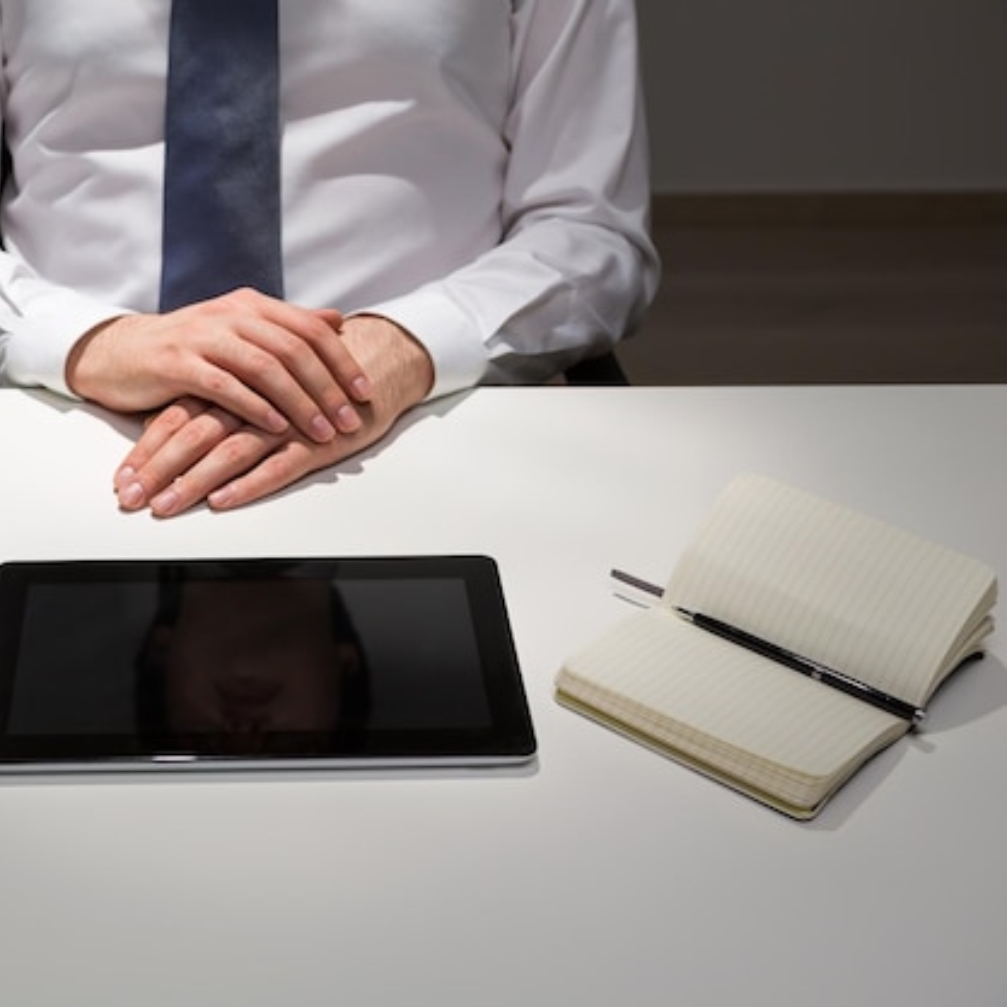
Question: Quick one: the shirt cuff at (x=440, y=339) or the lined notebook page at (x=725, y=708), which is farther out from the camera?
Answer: The shirt cuff.

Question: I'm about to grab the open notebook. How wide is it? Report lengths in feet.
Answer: 0.6 ft.

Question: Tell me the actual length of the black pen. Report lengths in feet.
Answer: 0.5 ft.

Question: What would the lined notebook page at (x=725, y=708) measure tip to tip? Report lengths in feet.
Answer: 0.4 ft.

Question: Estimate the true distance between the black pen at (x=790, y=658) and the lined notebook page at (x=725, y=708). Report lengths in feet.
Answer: 0.2 ft.

